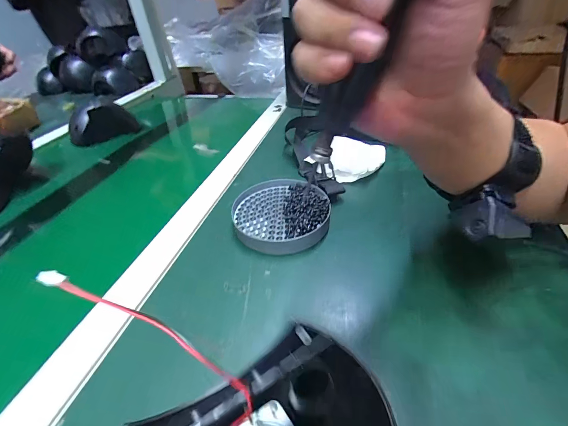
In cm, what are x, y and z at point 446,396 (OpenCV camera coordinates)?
(11.3, 12.7, 20.3)

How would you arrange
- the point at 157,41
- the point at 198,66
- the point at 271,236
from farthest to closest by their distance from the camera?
the point at 198,66 → the point at 157,41 → the point at 271,236

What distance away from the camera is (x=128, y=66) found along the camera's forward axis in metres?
0.865

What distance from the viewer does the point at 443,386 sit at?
0.678ft

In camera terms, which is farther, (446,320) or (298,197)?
(298,197)

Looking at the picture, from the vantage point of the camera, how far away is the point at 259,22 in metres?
0.907

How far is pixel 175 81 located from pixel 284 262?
35.15 inches

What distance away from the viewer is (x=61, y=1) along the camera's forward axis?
893 mm

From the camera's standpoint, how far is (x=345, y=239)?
33.4cm

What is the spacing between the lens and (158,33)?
0.841m

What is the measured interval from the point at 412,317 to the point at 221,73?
2.831ft

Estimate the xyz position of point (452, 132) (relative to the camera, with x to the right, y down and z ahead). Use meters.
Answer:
(0.104, -0.050, 0.181)

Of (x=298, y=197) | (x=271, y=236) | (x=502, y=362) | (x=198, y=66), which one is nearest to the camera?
(x=502, y=362)

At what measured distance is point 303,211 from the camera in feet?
1.076

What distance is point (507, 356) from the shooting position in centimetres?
21.7

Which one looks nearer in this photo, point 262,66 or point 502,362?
point 502,362

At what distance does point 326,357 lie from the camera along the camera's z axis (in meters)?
0.154

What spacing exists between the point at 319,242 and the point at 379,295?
8.0 centimetres

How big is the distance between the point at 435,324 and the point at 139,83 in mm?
934

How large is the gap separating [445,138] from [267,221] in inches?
7.98

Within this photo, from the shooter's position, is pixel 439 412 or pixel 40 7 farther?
pixel 40 7

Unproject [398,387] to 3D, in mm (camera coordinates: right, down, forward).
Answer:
(84, 127, 212)

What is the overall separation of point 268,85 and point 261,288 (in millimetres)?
712
